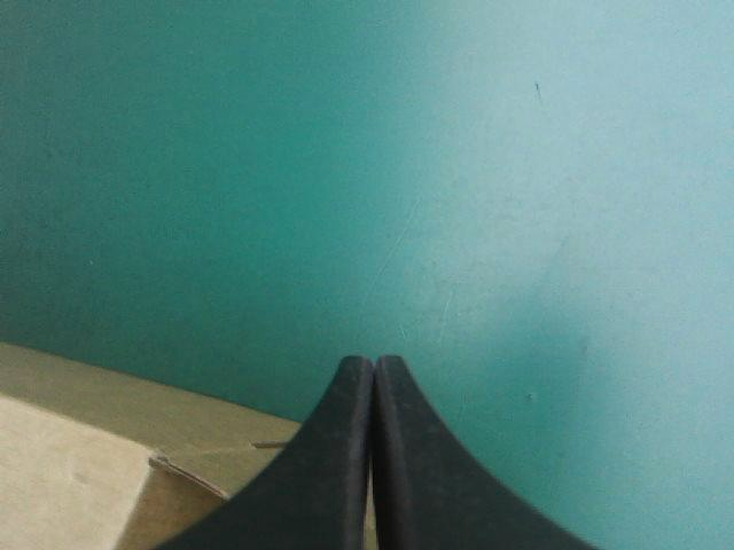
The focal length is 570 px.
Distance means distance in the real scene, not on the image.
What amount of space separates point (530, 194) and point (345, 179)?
0.11 meters

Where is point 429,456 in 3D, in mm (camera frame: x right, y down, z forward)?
(9, 30, 81)

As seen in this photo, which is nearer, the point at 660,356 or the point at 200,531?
the point at 200,531

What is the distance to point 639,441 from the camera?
28.1 cm

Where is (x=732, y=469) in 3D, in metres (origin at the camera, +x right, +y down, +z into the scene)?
(0.172, 0.104, 0.268)

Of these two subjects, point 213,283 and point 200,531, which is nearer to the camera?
point 200,531

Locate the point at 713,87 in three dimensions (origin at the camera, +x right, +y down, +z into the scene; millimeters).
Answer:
(178, -82, 293)

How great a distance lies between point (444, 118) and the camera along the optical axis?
1.093 ft

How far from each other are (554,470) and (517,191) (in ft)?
0.48

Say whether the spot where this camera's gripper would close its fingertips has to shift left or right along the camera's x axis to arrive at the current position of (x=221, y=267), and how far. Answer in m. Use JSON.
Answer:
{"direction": "left", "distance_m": 0.093}

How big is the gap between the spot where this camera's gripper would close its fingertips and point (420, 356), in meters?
0.20

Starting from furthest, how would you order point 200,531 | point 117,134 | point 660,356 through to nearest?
point 117,134
point 660,356
point 200,531

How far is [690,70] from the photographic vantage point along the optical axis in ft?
0.98

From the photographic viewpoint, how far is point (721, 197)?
0.28 meters

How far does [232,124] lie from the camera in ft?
1.22

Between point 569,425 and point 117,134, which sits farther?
point 117,134

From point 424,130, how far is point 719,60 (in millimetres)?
155

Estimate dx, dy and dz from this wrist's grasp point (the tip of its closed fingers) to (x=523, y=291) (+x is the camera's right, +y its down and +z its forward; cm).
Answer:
(8.4, -0.9, 18.4)

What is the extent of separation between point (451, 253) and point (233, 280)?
139 mm

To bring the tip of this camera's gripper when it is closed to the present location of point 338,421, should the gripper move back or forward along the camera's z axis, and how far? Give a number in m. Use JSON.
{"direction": "back", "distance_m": 0.032}

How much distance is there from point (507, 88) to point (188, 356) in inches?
9.97

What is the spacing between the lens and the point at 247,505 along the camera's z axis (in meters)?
0.07

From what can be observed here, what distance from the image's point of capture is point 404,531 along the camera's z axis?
0.206 ft

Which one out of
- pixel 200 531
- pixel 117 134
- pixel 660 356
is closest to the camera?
pixel 200 531

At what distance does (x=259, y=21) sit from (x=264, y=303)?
0.611ft

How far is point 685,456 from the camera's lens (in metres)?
0.28

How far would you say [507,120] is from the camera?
32.2 centimetres
